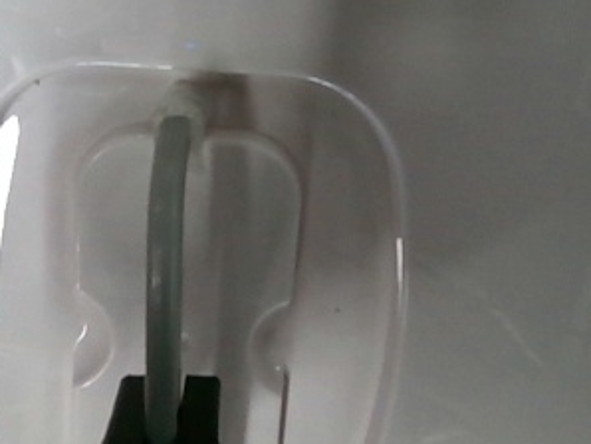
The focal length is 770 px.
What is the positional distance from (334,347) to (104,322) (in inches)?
2.24

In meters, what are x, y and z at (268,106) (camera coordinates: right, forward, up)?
(-0.006, 0.171, 0.026)

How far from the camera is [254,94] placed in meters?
0.17

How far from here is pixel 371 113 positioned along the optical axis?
17.4cm

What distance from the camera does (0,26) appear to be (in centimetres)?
16.0

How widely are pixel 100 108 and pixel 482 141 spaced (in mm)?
88

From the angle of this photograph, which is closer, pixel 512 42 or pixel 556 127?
pixel 512 42

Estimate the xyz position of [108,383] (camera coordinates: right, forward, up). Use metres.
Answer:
(-0.047, 0.194, -0.040)

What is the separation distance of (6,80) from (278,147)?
0.207 ft

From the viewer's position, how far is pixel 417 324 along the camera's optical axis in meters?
0.20

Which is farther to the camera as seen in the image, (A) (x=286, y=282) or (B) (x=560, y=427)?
(B) (x=560, y=427)

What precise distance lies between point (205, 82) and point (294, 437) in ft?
0.31

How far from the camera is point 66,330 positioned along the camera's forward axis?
0.19 m

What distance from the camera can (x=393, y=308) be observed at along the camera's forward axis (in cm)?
19.3

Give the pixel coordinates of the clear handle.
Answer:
(163, 242)

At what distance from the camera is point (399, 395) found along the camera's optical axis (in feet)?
0.67

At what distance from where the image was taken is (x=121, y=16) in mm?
161

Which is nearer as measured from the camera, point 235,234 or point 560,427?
point 235,234
